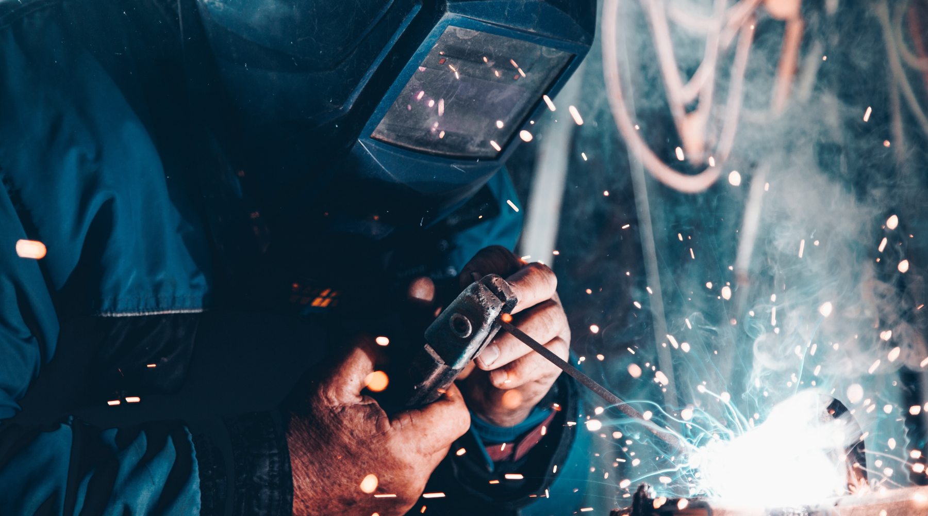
<question>At what distance from the camera does the metal welding rod appear?</question>
<answer>38.5 cm</answer>
